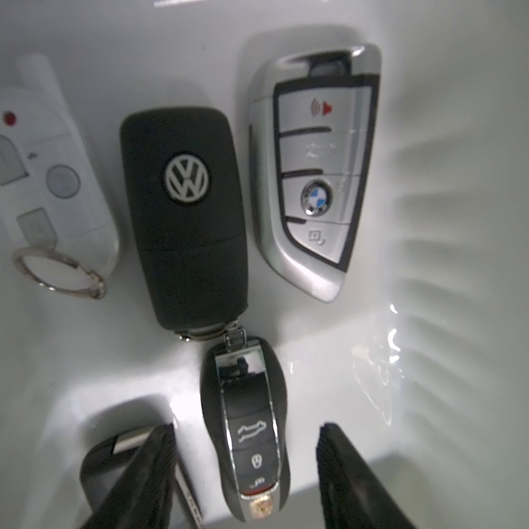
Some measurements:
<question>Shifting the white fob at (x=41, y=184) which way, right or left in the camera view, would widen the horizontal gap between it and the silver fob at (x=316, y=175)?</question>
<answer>left</answer>
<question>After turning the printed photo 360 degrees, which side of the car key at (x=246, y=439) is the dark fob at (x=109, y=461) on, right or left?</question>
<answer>left</answer>
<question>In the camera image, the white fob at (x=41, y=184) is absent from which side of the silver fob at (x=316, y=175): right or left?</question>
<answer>right</answer>
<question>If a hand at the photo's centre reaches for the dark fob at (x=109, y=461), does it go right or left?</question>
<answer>left</answer>
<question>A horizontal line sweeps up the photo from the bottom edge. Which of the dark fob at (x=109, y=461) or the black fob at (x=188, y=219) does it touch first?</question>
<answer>the dark fob</answer>
